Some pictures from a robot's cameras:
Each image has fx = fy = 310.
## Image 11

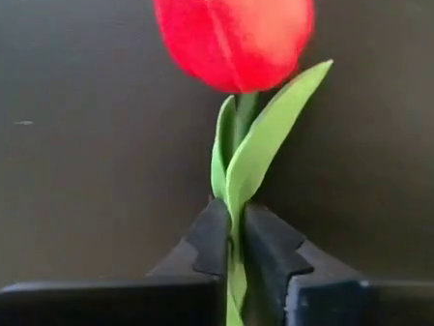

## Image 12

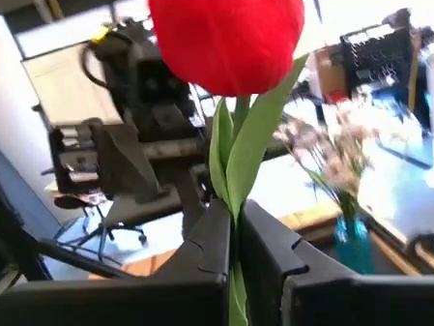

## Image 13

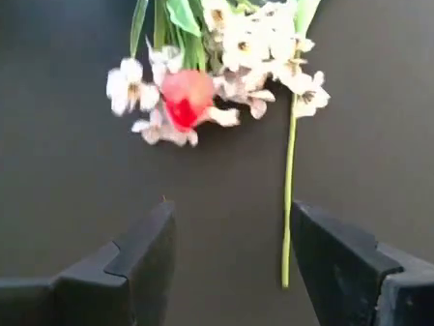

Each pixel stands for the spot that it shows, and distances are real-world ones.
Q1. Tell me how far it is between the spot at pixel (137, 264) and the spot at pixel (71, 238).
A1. Approximately 0.215 meters

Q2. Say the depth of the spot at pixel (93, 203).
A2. Approximately 0.253 meters

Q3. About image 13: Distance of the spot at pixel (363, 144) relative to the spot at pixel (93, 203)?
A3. Approximately 0.216 meters

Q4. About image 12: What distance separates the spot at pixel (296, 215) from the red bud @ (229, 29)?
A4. Approximately 0.800 meters

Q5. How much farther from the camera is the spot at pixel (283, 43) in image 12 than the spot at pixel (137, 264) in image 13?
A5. 0.023 meters

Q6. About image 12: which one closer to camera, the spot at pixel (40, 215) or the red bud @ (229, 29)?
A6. The red bud @ (229, 29)

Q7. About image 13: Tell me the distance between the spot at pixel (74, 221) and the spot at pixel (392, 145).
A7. Approximately 0.252 meters

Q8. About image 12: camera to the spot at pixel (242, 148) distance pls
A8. Approximately 0.101 meters

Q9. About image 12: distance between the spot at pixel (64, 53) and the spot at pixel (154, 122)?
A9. Approximately 3.003 meters

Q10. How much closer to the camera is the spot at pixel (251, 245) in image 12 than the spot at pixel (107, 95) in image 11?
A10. 0.024 meters

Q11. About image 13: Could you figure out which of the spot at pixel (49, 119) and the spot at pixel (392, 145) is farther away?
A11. The spot at pixel (49, 119)

